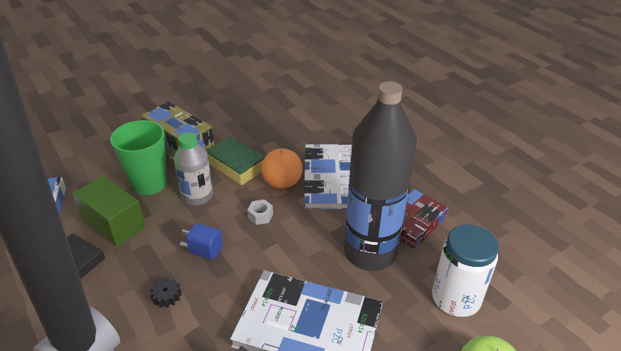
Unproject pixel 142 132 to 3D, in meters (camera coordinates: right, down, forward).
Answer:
(-0.305, -0.078, 0.988)

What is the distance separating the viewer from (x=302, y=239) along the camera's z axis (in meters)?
0.915

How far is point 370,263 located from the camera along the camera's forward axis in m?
0.854

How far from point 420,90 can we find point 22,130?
100.3 centimetres

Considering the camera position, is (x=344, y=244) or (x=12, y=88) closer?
(x=12, y=88)

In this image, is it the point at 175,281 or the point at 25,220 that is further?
the point at 175,281

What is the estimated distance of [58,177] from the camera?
985 mm

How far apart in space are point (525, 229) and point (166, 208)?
2.054ft

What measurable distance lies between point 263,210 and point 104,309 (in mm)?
304

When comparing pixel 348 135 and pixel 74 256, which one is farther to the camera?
pixel 348 135

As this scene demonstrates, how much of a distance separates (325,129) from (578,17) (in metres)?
0.931

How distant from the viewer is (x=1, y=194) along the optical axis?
424 mm

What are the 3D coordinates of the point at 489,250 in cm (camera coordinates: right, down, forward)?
(24.0, 10.1, 73.2)

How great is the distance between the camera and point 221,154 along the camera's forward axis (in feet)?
3.384

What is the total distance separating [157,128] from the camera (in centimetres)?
97.3

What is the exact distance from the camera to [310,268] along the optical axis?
0.869 m

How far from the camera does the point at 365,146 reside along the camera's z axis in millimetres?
721
